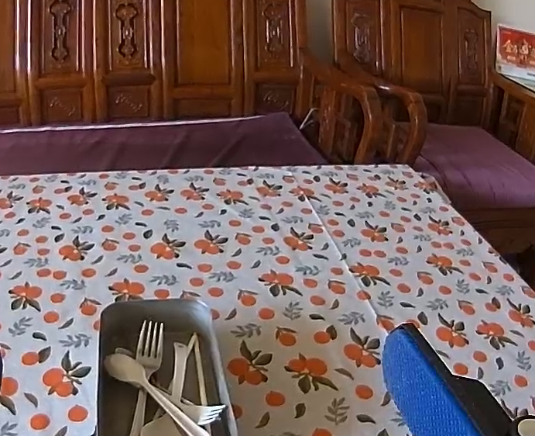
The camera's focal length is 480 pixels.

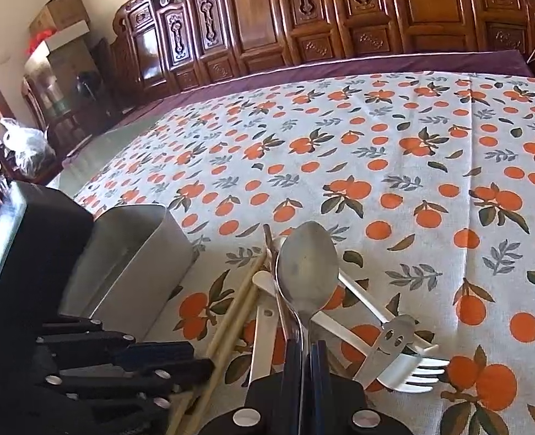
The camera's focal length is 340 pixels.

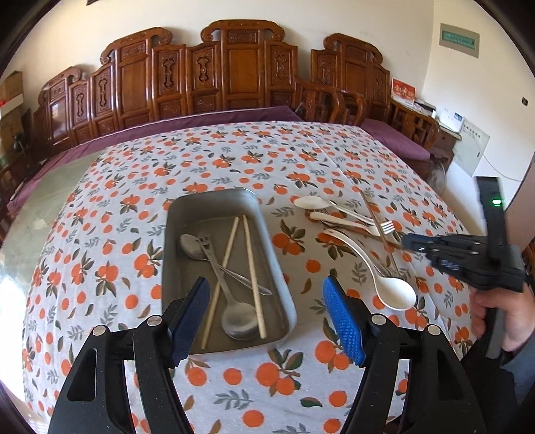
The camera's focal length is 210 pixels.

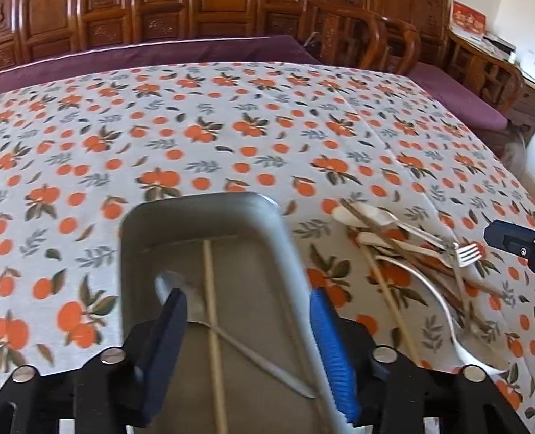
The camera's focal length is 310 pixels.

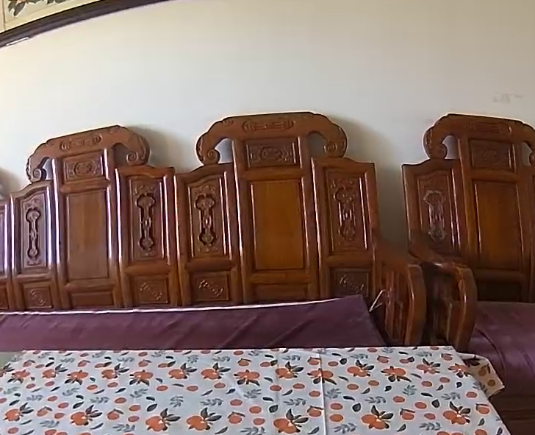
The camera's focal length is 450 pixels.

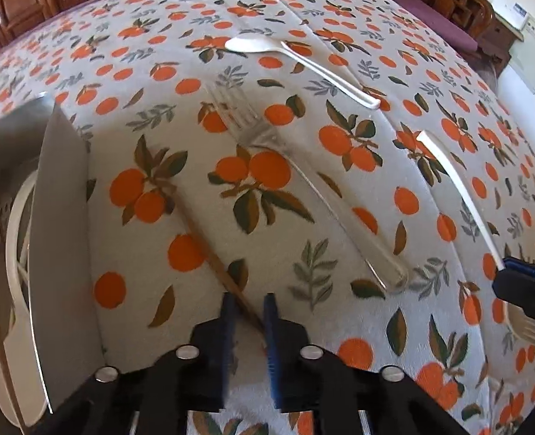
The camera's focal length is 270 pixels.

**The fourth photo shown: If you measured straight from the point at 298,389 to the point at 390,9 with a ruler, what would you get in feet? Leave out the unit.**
5.1

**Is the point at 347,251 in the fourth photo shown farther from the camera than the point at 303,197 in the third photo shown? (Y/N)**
N

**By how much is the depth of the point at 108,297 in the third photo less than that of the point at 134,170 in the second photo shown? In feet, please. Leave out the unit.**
1.2

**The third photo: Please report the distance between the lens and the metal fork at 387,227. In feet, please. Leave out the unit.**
1.0

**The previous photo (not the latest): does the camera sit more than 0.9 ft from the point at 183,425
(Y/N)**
Y

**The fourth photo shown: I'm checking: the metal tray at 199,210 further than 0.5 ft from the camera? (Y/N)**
Y

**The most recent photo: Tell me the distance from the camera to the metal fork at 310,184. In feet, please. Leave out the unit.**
0.5

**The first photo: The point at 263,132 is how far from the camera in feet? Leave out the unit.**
4.7

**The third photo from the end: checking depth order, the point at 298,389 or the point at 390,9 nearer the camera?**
point at 298,389

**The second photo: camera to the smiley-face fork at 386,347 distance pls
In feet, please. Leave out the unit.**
0.6

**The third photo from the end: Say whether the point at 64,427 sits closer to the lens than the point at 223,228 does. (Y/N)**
Y

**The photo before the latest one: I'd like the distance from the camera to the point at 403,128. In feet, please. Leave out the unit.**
5.2

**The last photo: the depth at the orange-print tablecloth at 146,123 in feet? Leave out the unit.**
0.6

